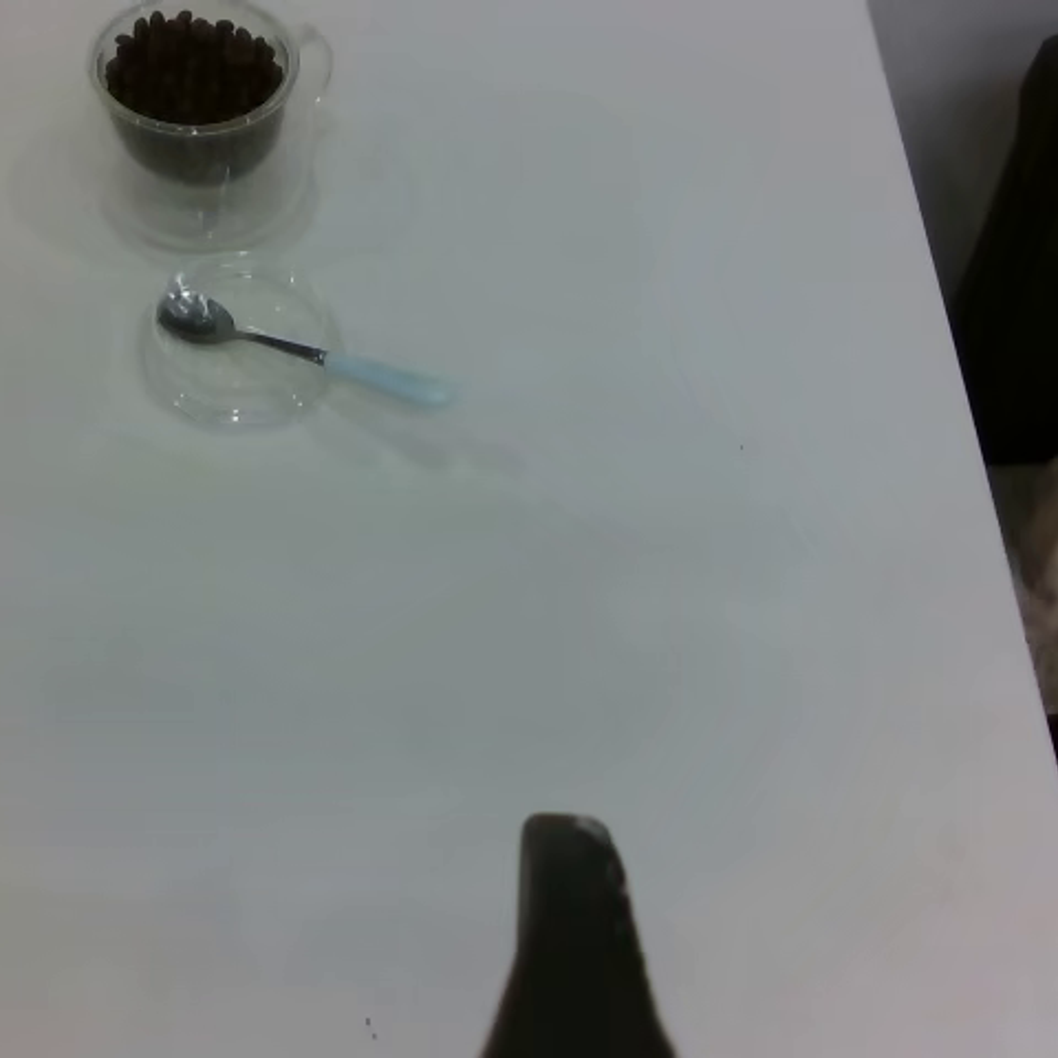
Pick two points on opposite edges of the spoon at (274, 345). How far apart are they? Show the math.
Physical size ≈ 12.7 cm
Edges: (160, 300), (431, 407)
Size in the image = sqrt((431 - 160)^2 + (407 - 300)^2) = 291 px
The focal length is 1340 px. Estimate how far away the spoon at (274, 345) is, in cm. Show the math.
Depth = focal length * physical size / size in the image = 1340 * 12.7 / 291 = 58.5 cm
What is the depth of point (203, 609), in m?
0.51
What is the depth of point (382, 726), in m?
0.49
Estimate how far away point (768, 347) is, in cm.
58.6
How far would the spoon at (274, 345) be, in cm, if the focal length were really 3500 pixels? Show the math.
Depth = focal length * physical size / size in the image = 3500 * 12.7 / 291 = 152.7 cm
